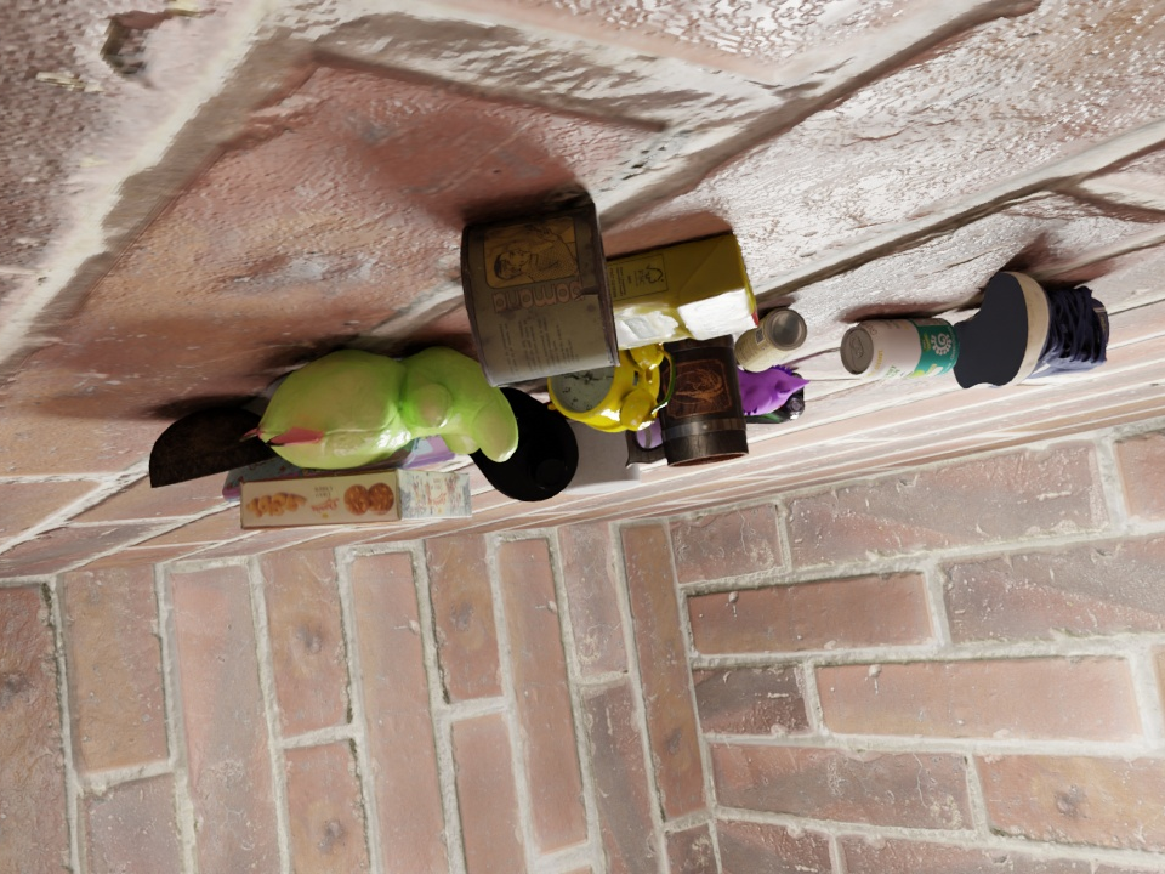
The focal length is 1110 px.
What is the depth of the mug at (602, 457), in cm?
110.0
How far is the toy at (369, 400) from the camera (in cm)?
87.1
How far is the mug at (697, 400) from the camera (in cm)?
101.6
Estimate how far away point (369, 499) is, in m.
0.91
